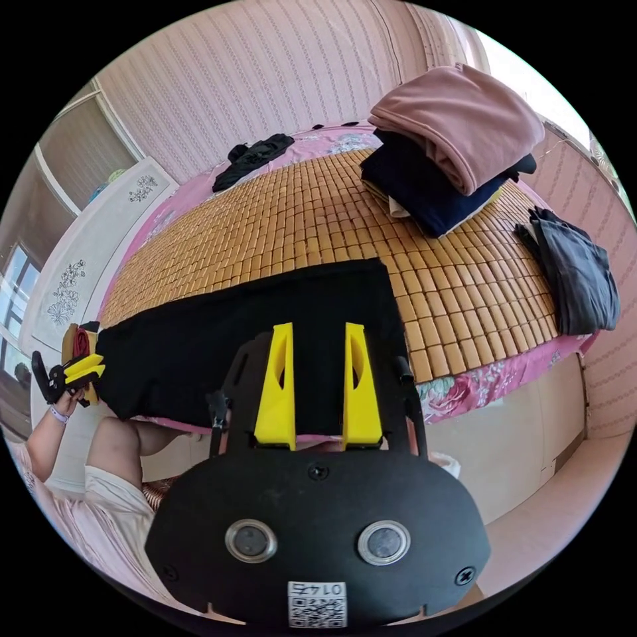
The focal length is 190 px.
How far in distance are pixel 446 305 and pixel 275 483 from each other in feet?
1.03

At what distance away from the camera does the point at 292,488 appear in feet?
0.13

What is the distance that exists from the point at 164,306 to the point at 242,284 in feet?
0.96

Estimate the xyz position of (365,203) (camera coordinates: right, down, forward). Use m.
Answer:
(0.116, -0.315, 0.413)

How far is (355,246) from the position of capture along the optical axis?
1.140ft

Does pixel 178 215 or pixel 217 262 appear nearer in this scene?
pixel 217 262

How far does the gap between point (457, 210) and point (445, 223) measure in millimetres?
39

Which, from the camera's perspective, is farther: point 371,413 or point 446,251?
point 446,251

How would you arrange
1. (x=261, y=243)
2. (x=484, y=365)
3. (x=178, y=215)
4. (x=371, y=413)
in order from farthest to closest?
(x=178, y=215)
(x=261, y=243)
(x=484, y=365)
(x=371, y=413)

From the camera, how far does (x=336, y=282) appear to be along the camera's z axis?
309mm

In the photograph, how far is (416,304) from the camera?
0.27m

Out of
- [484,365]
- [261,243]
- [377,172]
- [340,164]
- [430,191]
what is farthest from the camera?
[340,164]

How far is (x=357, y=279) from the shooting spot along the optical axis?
0.992ft

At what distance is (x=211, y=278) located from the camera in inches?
16.85

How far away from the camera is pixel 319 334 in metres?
0.28

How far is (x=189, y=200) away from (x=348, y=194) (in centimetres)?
118.7

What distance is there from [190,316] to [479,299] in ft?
1.91

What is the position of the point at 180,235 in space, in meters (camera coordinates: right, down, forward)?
(-0.639, -0.407, 0.647)

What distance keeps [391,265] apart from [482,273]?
0.18 metres

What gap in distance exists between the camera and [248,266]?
0.40 meters

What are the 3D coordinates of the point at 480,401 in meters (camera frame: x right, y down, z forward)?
(0.254, 0.120, 0.214)

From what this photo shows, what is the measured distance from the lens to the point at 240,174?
75.9 centimetres

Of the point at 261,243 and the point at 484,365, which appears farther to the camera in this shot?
the point at 261,243
